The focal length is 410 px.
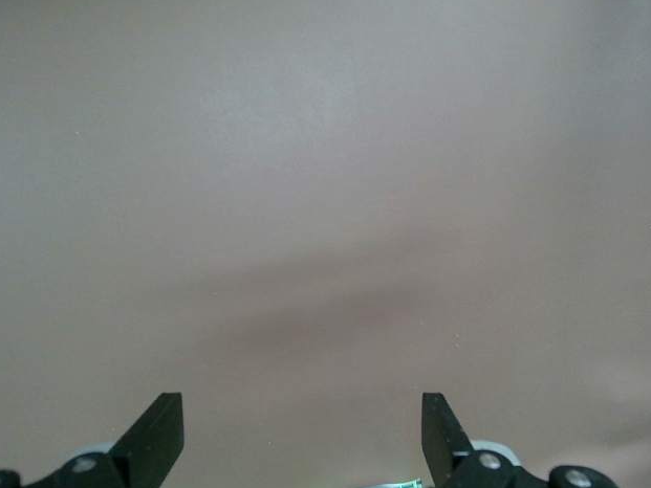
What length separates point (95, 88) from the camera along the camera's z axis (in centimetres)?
52.9

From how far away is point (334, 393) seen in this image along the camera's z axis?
2.101 feet

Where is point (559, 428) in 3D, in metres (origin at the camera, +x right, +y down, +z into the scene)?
(0.397, 0.314, 0.679)

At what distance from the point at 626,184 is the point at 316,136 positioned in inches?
18.36

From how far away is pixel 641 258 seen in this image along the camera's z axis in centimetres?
62.2

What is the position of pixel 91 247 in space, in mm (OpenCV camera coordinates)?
(-329, 5, 572)

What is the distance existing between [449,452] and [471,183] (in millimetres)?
522

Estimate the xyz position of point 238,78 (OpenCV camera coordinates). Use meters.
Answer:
(-0.115, -0.219, 0.536)

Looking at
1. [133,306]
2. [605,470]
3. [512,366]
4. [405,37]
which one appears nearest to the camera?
[405,37]

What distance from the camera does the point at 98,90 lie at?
53.0cm

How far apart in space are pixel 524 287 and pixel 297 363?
0.370 meters

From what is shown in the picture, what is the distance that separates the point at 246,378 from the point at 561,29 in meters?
0.672

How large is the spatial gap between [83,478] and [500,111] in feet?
1.990

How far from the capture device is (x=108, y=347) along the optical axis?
60.4 cm

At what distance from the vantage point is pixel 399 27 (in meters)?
0.534

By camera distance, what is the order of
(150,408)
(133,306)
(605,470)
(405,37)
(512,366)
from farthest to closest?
(605,470) > (512,366) > (133,306) > (405,37) > (150,408)

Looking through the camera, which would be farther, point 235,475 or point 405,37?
point 235,475

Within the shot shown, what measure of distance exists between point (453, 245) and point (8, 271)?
0.638 meters

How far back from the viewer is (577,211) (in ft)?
1.969

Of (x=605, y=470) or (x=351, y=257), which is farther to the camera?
(x=605, y=470)

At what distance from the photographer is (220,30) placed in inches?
20.60

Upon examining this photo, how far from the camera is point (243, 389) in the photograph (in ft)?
2.068
